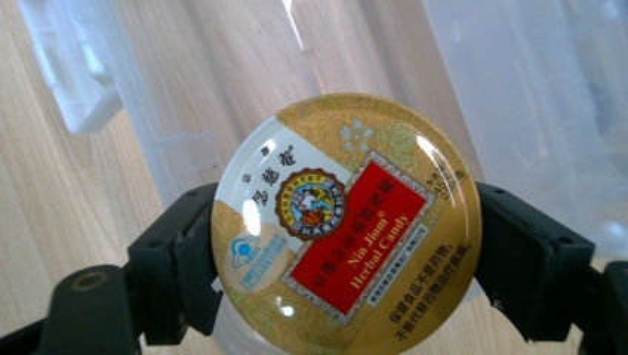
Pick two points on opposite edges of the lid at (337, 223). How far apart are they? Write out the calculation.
Actual span ≈ 6.2 cm
Edges: (212, 223), (479, 223)
Span in pixels = 479 - 212 = 267 px
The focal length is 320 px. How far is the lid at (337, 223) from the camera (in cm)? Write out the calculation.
Distance from the camera = focal length · actual span / span in pixels = 320 · 6.2 / 267 = 7.4 cm
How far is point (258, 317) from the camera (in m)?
0.07
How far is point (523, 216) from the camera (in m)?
0.07
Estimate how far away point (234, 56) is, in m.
0.22
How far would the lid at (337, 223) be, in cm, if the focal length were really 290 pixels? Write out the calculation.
Distance from the camera = focal length · actual span / span in pixels = 290 · 6.2 / 267 = 6.7 cm
